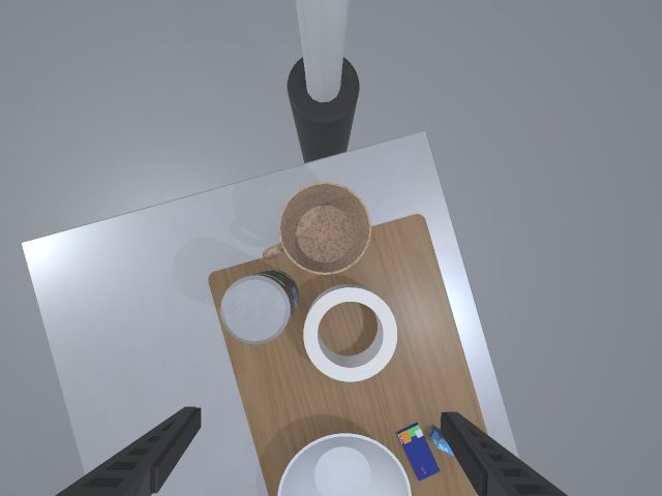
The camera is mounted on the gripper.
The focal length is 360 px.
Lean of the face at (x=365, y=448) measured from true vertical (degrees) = 42
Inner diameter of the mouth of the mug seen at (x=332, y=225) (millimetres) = 87
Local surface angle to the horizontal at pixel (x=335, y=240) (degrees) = 0
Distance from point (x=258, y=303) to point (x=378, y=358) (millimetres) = 162
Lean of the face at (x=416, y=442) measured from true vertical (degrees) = 90
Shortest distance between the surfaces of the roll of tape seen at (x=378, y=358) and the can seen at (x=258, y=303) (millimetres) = 16
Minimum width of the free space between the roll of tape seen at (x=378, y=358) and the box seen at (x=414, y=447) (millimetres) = 94
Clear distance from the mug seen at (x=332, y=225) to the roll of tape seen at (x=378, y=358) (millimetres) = 25
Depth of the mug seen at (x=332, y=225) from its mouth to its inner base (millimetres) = 104
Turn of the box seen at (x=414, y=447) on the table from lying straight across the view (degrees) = 65
